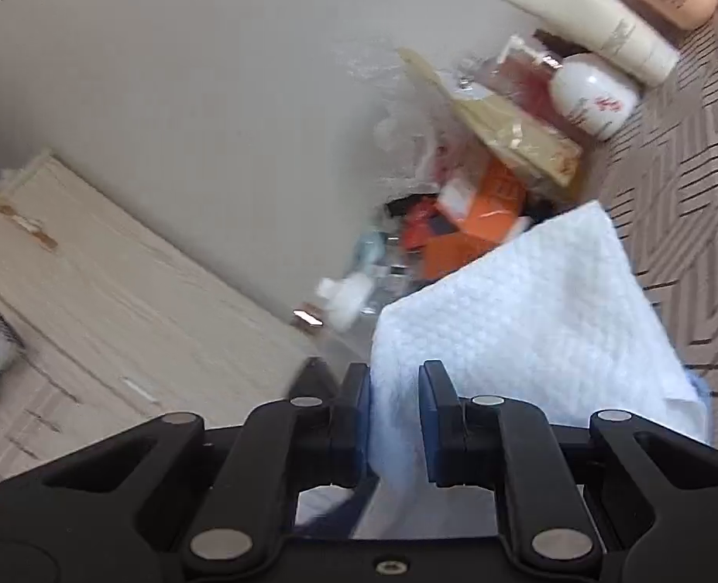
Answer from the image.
> does the spot at (x=269, y=344) sit closer to the lens than the spot at (x=465, y=211) does
A: No
B: Yes
A: No
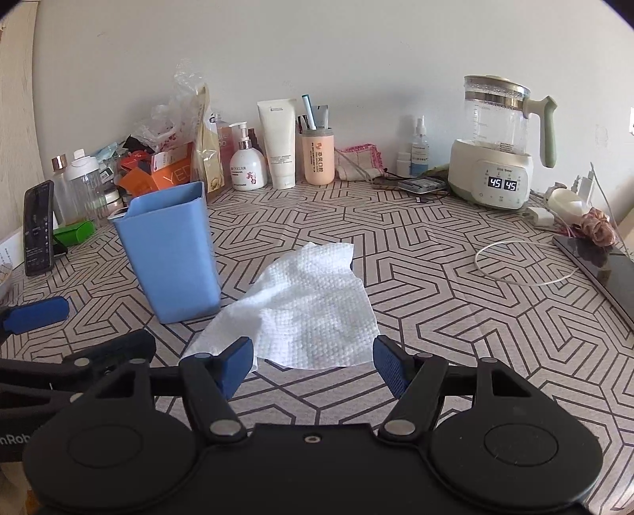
> does the spot at (x=293, y=144) sit closer to the lens than the spot at (x=543, y=354) does
A: Yes
B: No
B: No
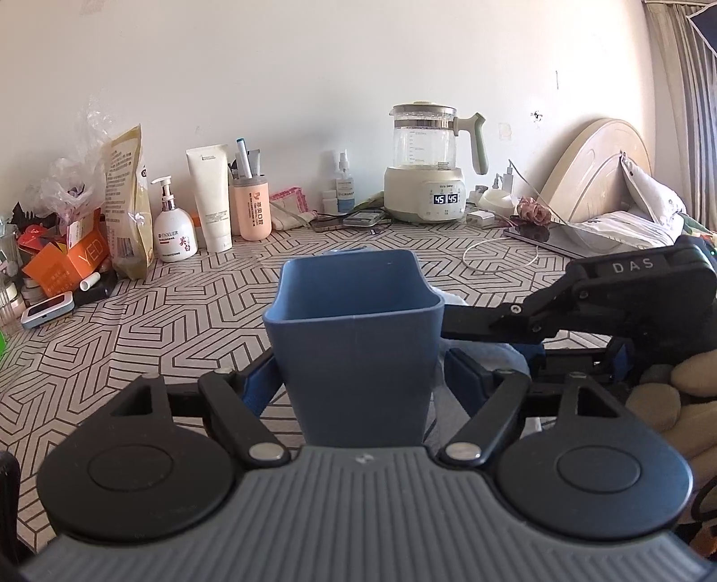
> does the spot at (x=371, y=453) sit closer to the lens than the spot at (x=273, y=174) does
A: No
B: Yes
B: Yes
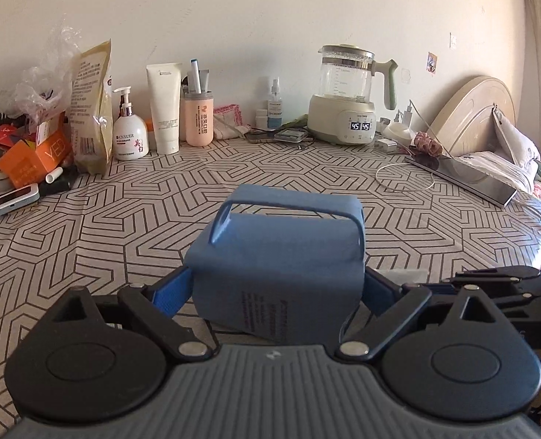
> does the spot at (x=396, y=328) sit closer to the lens than the spot at (x=391, y=1) does
A: No
B: Yes
B: Yes
